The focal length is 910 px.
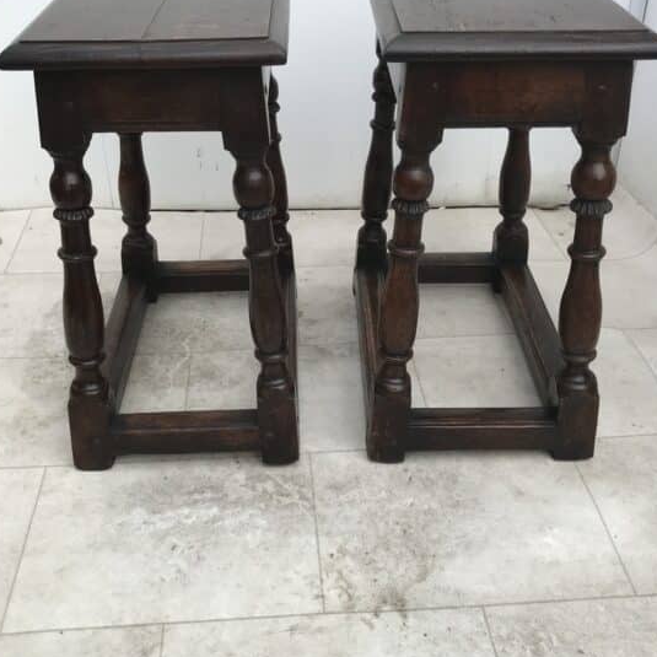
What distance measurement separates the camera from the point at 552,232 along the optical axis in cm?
241

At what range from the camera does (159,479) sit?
1.54 m

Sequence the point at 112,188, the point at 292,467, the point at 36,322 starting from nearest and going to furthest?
the point at 292,467
the point at 36,322
the point at 112,188

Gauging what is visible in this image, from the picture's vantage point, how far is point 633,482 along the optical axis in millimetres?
1542

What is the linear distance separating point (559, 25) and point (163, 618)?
101cm

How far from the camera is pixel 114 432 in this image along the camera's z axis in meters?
1.54

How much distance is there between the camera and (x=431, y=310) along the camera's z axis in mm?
2035

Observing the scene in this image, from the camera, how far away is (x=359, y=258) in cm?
202

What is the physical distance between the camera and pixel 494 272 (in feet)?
6.87

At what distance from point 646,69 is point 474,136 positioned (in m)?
0.46

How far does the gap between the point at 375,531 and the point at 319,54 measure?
1.36m

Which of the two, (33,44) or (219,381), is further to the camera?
(219,381)

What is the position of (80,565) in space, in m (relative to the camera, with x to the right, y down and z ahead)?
(-0.37, 0.36, 1.37)

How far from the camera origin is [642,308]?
2049 mm

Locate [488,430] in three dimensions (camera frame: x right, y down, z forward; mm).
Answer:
(270, 172, 1554)

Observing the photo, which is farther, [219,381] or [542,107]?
[219,381]

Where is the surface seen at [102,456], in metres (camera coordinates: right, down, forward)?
(-0.38, 0.22, 1.55)

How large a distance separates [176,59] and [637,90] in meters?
1.58

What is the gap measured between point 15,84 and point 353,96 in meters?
0.88

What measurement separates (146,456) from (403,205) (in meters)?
0.64

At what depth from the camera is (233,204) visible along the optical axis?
8.34ft

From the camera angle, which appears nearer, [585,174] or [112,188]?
[585,174]

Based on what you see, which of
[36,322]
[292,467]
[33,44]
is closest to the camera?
[33,44]
